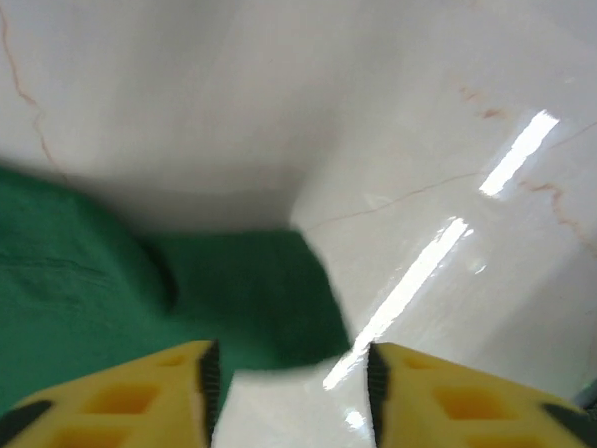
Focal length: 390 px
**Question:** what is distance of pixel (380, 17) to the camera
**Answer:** 139 millimeters

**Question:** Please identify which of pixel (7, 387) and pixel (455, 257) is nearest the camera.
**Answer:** Pixel (455, 257)

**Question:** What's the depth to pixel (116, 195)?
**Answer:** 178 millimeters

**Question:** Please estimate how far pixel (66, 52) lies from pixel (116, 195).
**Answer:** 62 millimeters

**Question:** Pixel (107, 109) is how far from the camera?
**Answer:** 164 millimeters

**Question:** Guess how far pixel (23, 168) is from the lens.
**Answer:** 180 millimeters

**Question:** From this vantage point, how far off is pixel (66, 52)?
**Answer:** 158 millimeters

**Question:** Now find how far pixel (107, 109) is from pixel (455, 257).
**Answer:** 161 millimeters

